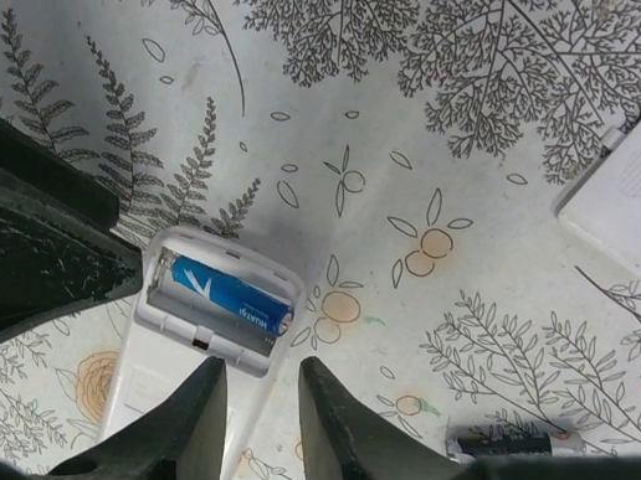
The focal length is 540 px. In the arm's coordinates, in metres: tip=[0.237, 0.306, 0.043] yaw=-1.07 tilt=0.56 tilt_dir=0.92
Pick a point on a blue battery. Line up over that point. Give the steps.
Blue battery: at (225, 290)
Spot straight below the gripper: (277, 341)
Error right in the picture: about -0.017 m
Error up in the picture: about 0.015 m
Picture right, in the arm's axes = (cos(yaw), sin(yaw)) = (cos(-1.07), sin(-1.07)) = (0.480, -0.877)
Picture up, in the arm's axes = (-sin(yaw), cos(yaw)) = (0.877, 0.480)
Move = error right * picture right + error up * picture up = -0.017 * (0.480, -0.877) + 0.015 * (0.877, 0.480) = (0.005, 0.022) m
Goal = tip + move = (0.237, 0.306) + (0.005, 0.022) = (0.242, 0.328) m
Distance to move = sqrt(0.005^2 + 0.022^2) = 0.023 m
Lined up to begin with (within 0.02 m)? 0.023 >= 0.02, so no
